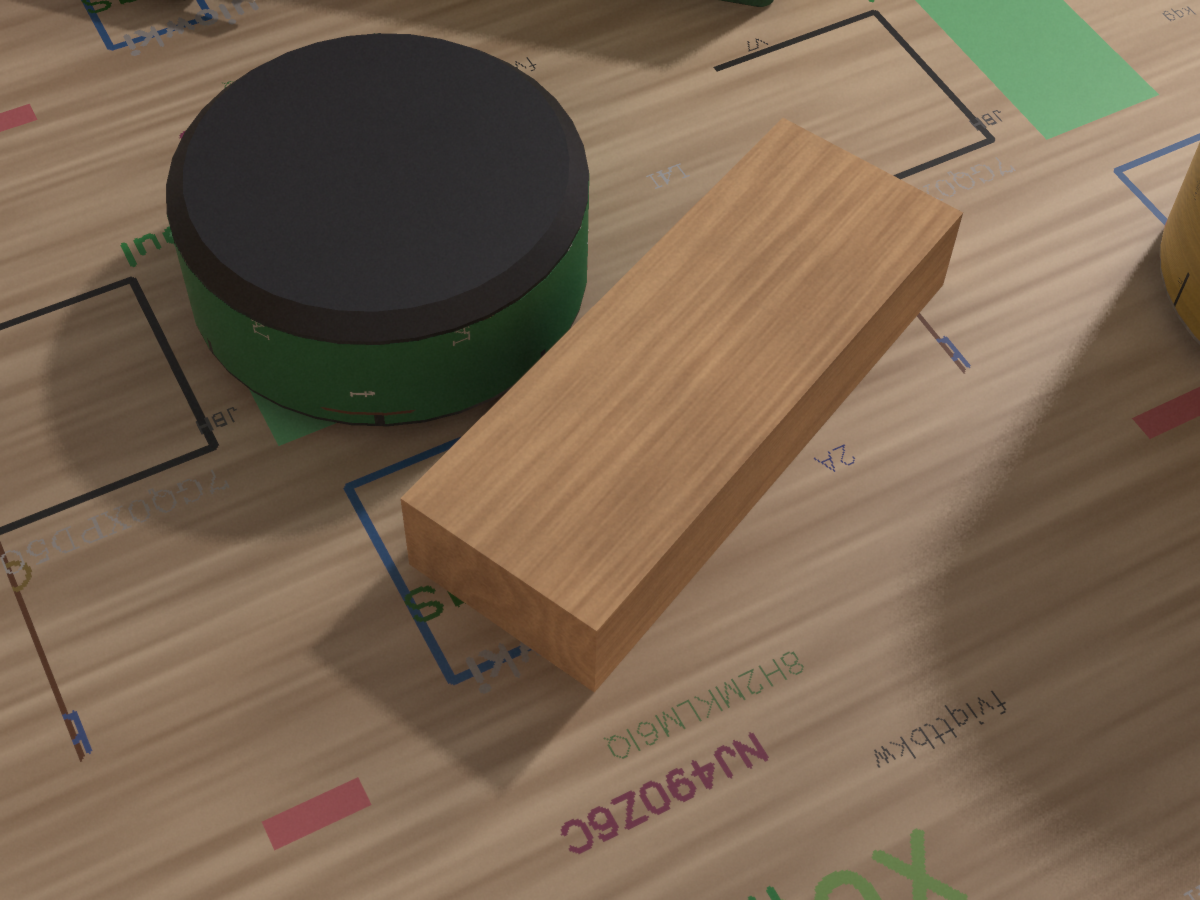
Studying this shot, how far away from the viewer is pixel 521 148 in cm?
35.0

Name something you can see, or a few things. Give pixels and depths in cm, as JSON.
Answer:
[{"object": "block", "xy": [678, 400], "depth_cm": 32.9}]

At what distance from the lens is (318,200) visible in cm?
34.1

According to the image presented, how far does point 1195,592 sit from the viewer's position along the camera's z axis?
334 millimetres

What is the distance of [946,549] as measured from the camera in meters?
0.338

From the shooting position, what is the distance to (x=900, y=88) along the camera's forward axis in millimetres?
413

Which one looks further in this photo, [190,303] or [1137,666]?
[190,303]

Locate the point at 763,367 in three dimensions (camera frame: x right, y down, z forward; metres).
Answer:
(0.032, -0.016, 0.334)

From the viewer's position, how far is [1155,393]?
36.1cm

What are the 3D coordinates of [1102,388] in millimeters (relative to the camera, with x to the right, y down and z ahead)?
(105, -13, 362)

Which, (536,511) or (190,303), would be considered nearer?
(536,511)

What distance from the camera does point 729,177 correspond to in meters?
0.363

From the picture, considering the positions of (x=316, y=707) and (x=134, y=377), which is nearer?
(x=316, y=707)

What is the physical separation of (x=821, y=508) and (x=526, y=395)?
0.208 ft

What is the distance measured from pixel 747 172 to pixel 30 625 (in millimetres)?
170

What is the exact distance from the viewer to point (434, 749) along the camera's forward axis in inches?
12.26

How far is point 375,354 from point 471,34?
124 mm

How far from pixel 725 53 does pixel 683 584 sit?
15.1 cm
